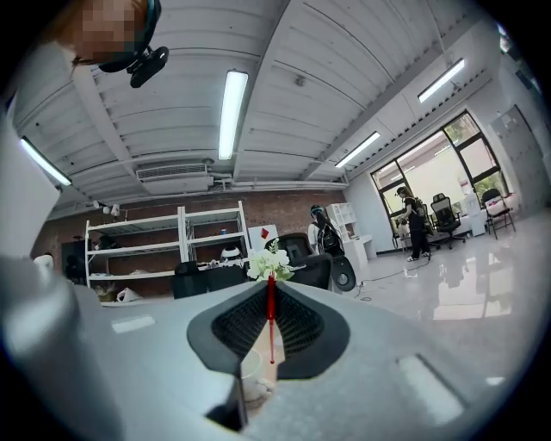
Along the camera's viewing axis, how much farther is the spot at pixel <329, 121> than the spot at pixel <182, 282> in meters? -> 0.58 meters.
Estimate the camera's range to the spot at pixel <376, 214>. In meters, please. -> 3.26 meters.
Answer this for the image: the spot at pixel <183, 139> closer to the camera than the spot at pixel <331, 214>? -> Yes.
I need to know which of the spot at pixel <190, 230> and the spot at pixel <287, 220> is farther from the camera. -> The spot at pixel <287, 220>.
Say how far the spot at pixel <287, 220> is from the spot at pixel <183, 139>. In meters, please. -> 2.66 meters.
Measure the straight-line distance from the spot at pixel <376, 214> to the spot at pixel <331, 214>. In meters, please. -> 1.46 meters.
